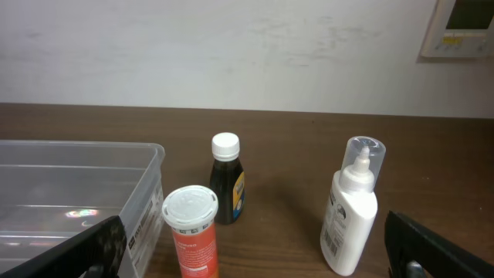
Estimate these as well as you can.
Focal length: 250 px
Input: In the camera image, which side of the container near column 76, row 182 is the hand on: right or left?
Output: right
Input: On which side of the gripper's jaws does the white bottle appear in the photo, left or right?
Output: right
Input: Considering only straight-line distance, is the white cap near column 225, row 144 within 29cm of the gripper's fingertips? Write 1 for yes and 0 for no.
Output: 1
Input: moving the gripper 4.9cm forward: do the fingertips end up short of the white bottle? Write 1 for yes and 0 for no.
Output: 1
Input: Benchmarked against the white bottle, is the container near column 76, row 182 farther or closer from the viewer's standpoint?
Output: farther
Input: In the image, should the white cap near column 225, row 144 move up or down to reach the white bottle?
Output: down
